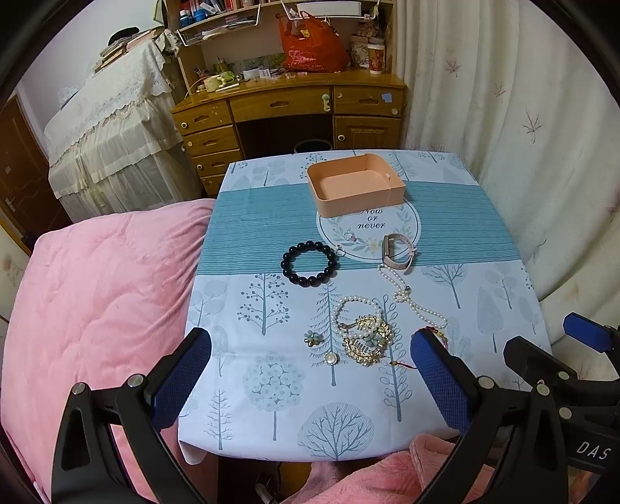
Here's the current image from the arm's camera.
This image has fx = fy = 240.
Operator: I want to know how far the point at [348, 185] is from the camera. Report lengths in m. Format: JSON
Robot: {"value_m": 0.500}
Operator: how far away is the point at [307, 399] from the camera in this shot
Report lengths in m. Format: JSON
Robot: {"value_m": 0.286}
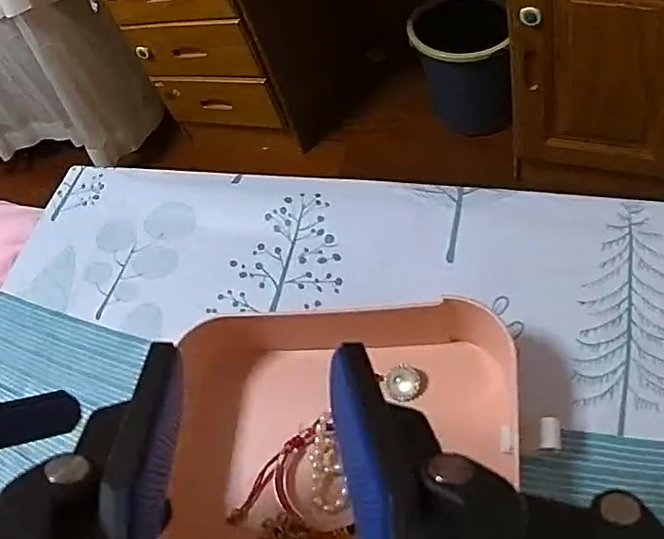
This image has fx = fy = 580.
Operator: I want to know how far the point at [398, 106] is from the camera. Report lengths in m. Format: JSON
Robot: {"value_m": 1.357}
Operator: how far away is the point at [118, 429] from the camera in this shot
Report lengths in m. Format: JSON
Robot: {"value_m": 0.088}
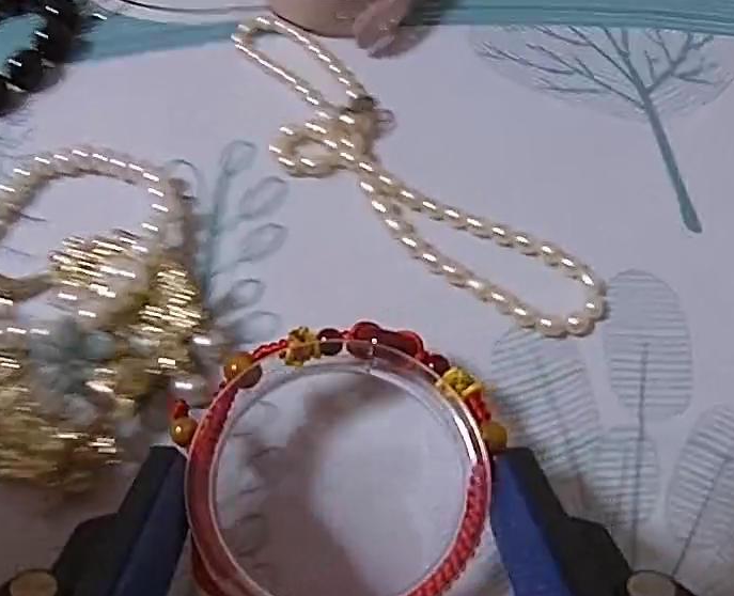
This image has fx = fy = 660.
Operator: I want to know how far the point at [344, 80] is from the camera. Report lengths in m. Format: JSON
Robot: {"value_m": 0.193}
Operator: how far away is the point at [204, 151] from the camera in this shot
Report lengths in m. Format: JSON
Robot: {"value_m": 0.187}
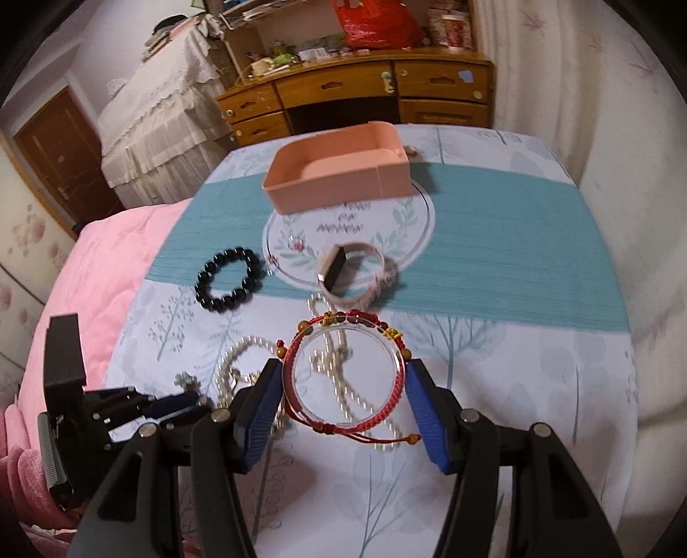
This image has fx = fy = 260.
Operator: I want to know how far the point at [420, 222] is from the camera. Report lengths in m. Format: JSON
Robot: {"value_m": 0.266}
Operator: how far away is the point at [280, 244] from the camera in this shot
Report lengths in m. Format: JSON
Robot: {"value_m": 0.296}
